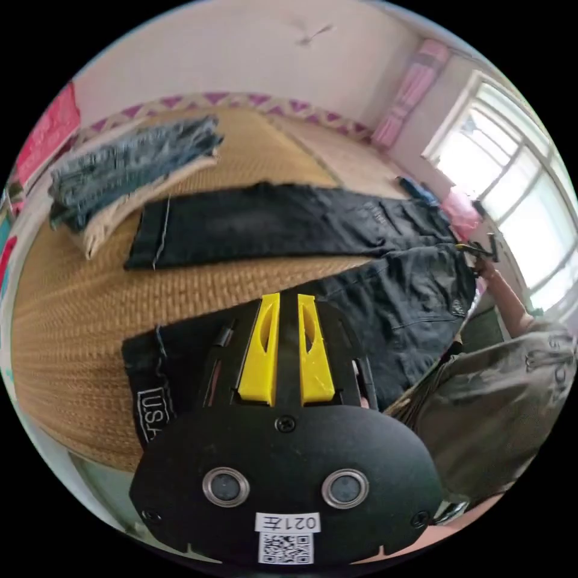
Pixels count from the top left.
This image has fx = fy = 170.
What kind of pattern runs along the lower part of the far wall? It has a zigzag or diamond-like pattern in purple and pale colours.
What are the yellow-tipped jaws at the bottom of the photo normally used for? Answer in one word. Gripping
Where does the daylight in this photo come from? Daylight comes in through the bright window on the right side.
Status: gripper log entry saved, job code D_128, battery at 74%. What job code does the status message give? The job code is D_128.
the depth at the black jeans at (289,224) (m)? 0.389
